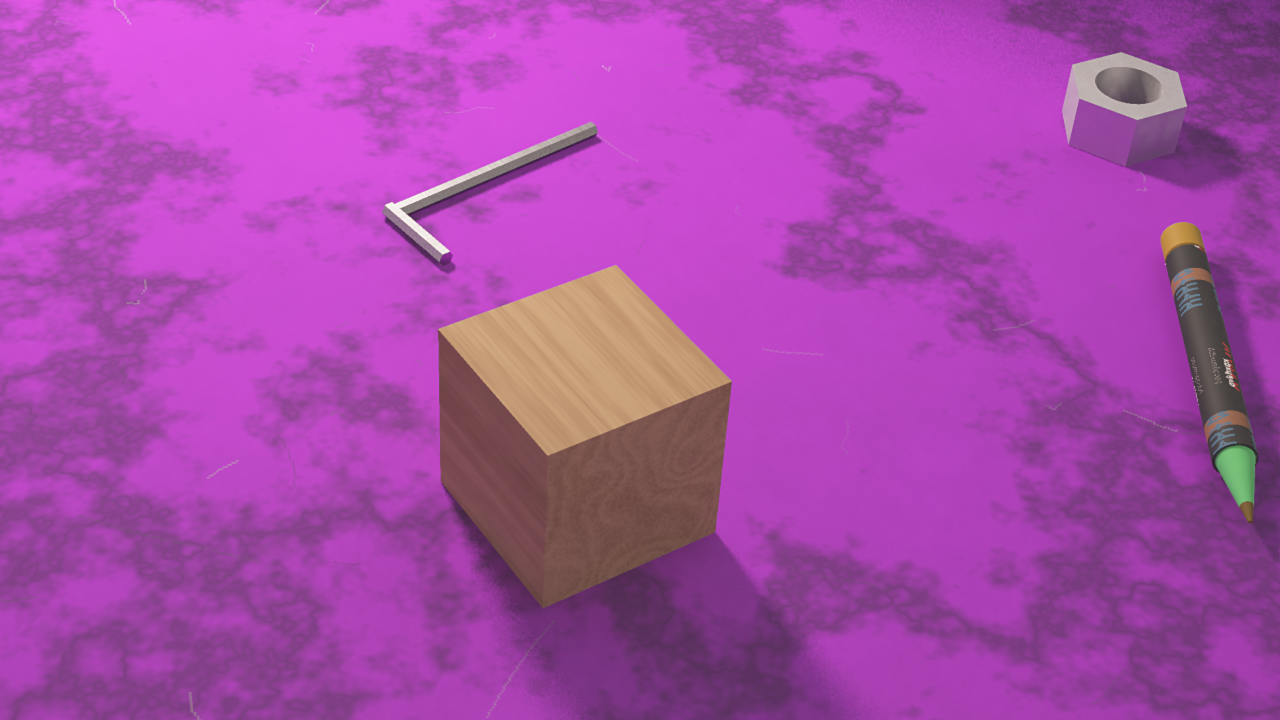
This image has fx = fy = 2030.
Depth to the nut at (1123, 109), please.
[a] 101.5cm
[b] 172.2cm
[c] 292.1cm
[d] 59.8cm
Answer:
d
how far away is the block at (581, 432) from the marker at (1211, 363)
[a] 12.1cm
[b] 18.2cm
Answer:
b
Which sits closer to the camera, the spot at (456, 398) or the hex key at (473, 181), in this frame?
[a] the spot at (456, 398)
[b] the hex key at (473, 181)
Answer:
a
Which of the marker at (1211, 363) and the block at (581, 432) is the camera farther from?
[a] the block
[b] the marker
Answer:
b
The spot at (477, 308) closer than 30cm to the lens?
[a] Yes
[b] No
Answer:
b
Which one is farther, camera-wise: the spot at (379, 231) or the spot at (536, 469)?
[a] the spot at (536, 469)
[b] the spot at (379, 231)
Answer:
b
